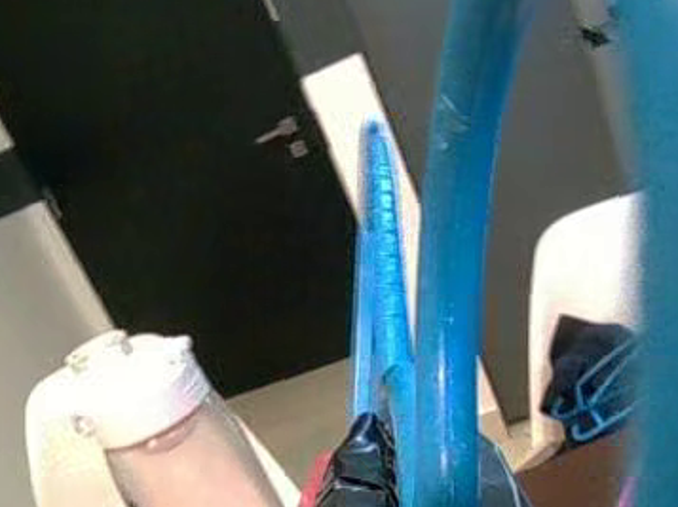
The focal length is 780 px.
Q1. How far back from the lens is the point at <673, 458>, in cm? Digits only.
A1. 4.4

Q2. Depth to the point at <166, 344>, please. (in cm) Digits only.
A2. 43.3

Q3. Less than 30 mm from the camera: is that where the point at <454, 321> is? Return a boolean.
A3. False

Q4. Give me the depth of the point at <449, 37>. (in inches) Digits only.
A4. 2.8

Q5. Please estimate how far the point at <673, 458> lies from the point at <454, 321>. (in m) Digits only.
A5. 0.028

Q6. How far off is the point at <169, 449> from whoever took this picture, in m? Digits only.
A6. 0.397

